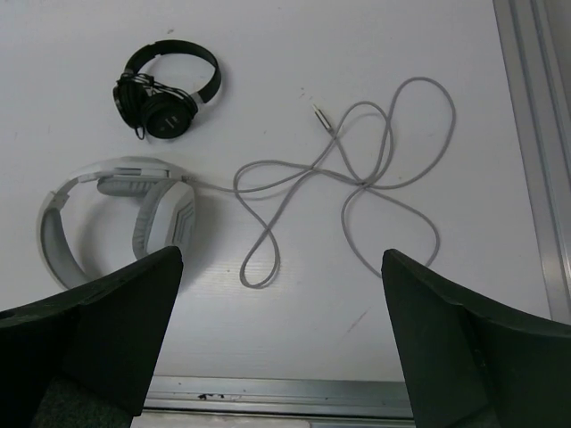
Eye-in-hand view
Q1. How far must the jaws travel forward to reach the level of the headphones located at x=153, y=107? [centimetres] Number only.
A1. 34.6

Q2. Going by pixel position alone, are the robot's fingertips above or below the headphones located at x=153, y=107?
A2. below

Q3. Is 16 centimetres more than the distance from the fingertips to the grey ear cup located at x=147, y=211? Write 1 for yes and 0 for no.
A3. 0

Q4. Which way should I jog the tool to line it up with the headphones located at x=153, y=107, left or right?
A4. left

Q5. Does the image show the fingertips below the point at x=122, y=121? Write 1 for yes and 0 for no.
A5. 1

